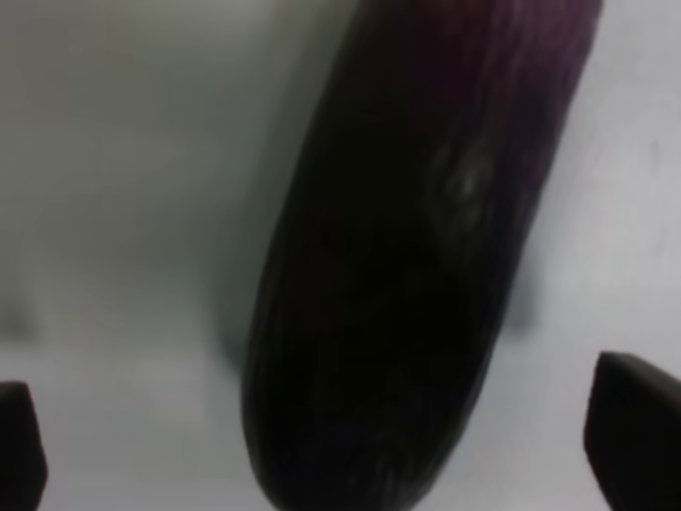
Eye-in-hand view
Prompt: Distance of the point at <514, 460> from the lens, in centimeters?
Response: 16.7

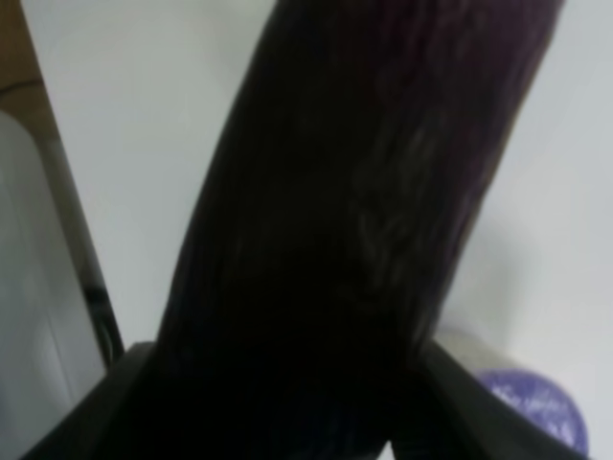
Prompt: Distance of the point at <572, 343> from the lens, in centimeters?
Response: 34.5

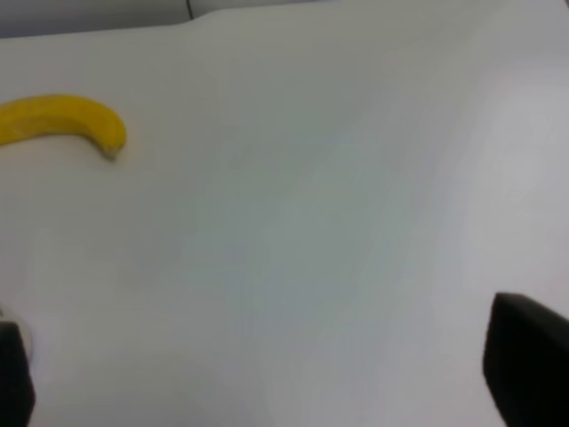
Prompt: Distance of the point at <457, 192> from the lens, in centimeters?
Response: 45.5

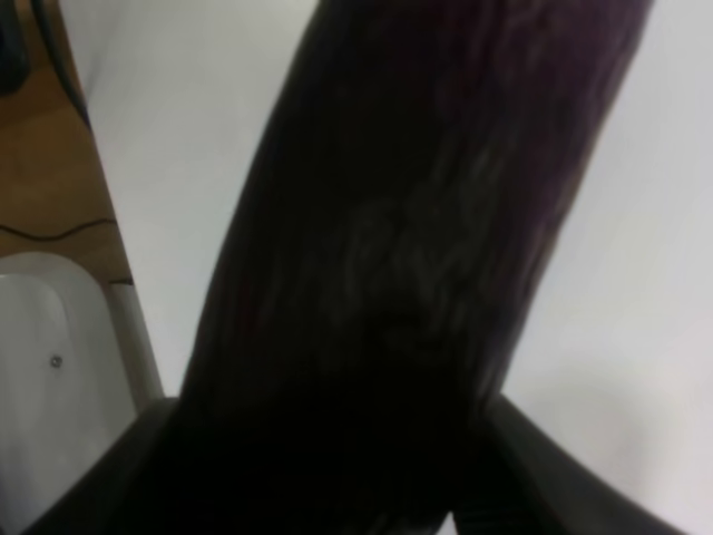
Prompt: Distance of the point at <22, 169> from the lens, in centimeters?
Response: 117.8

